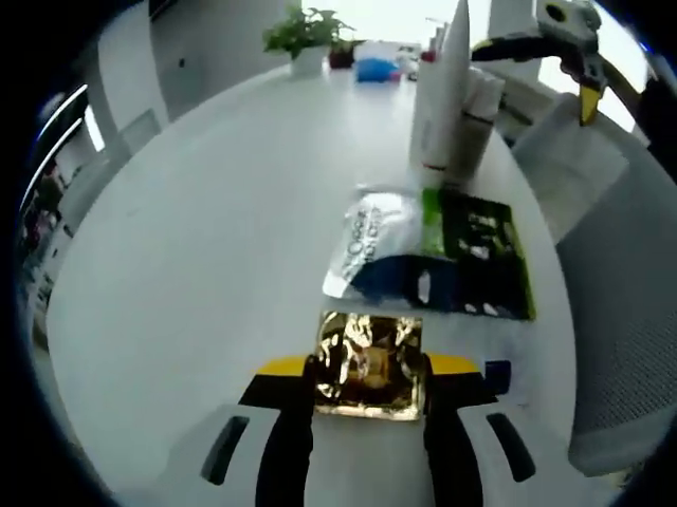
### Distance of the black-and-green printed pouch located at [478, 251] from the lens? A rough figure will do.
6in

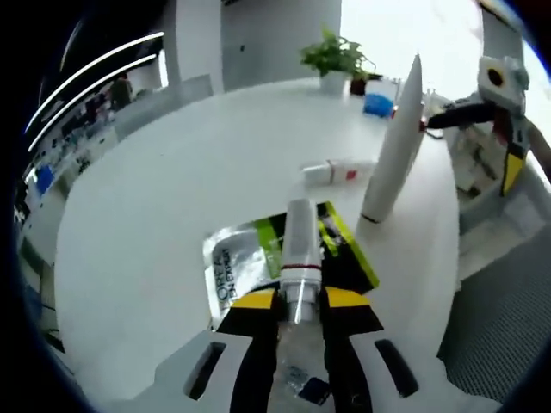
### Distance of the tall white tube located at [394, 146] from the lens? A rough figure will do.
4in

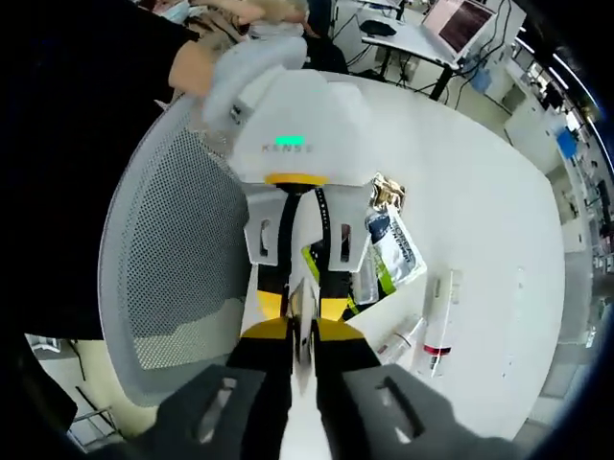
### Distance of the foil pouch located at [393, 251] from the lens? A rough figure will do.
11in

